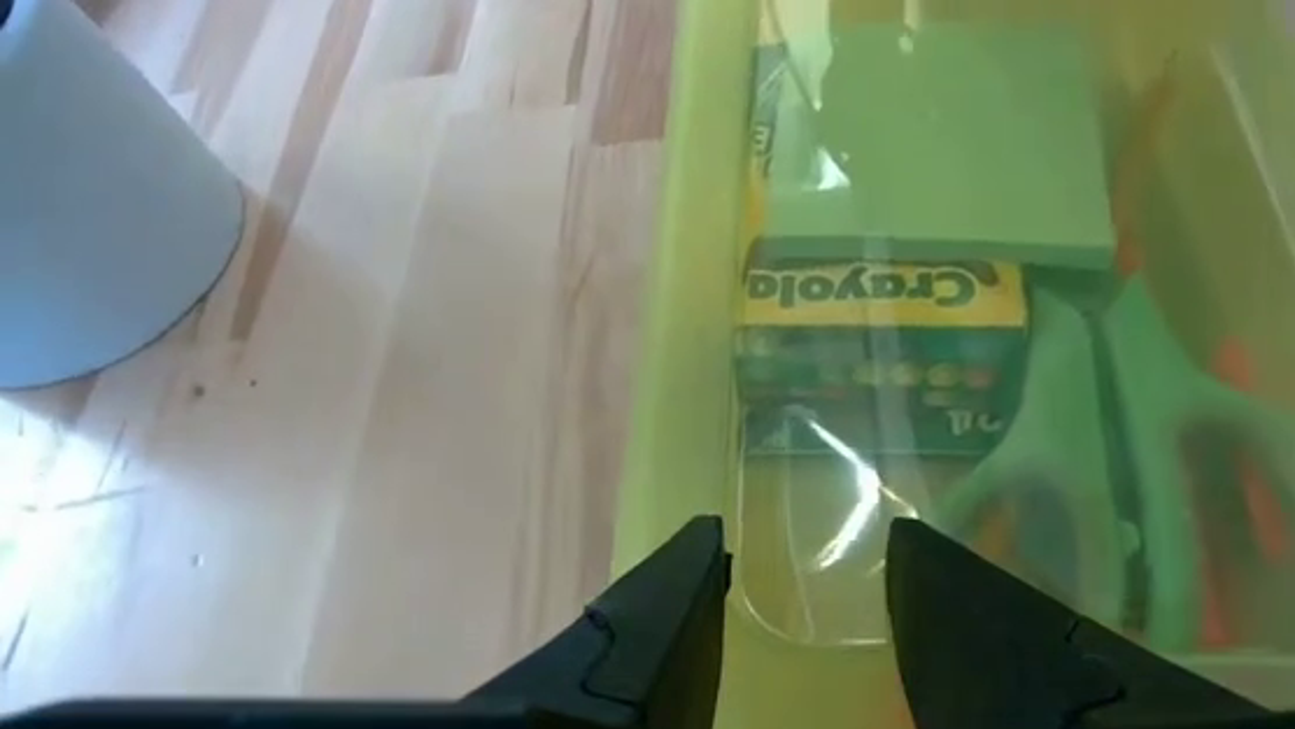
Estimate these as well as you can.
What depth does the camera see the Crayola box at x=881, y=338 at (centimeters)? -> 17.7 centimeters.
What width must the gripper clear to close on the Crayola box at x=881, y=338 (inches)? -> 2.6 inches.
